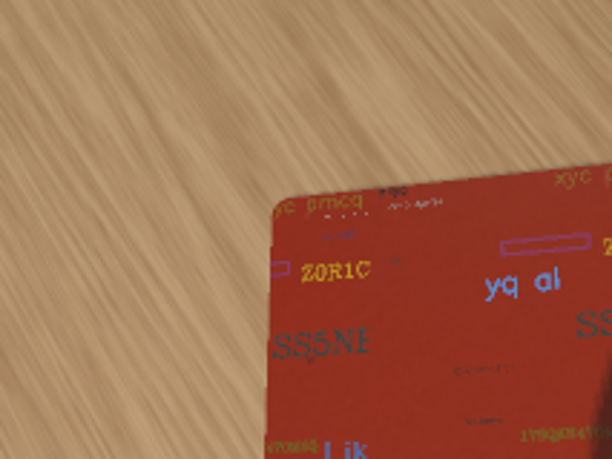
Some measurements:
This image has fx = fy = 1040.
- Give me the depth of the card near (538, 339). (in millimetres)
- Around 160 millimeters
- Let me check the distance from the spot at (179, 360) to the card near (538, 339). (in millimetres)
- Around 63 millimeters
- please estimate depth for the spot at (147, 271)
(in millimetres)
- Around 193 millimeters
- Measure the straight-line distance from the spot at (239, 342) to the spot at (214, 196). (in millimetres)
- Around 28 millimeters
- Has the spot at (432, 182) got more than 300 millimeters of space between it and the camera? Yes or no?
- No
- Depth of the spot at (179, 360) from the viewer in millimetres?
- Around 185 millimeters
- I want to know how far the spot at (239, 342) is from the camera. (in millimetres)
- Around 181 millimeters
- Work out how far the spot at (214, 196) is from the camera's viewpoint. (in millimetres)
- Around 192 millimeters
